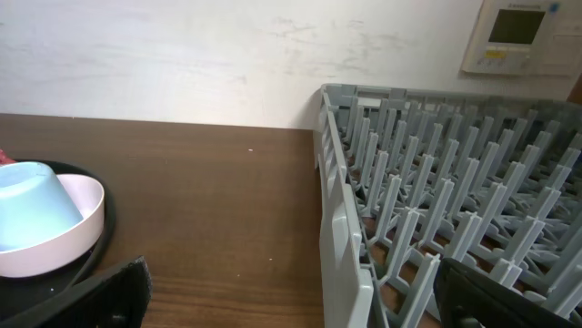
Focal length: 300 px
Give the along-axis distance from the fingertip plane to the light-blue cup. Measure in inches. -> 5.8 in
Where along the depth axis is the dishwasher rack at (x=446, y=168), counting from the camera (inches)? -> 16.3 in
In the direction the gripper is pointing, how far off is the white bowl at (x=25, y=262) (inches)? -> 4.9 in
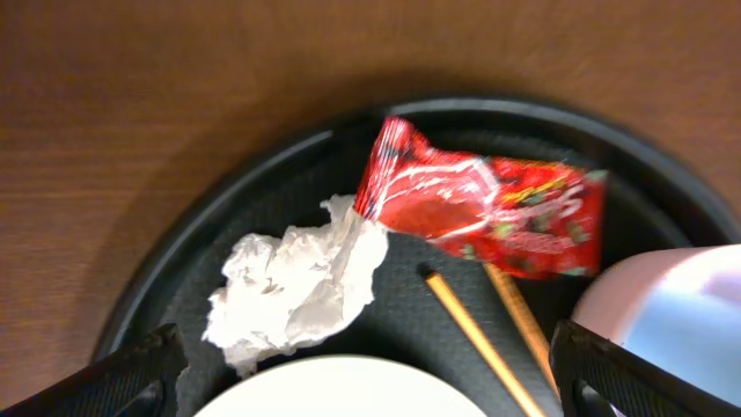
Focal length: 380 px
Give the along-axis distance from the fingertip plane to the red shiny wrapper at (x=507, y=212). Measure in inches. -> 3.6 in
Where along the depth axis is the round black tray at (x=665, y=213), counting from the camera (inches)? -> 8.0 in
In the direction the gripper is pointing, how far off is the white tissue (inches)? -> 2.6 in
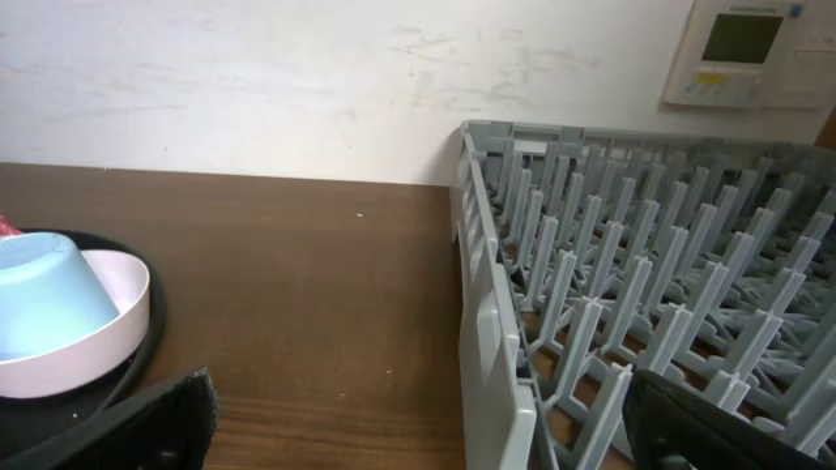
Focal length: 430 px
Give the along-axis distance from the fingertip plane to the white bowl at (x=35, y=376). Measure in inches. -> 4.9 in
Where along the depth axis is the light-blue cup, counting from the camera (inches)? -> 10.4 in
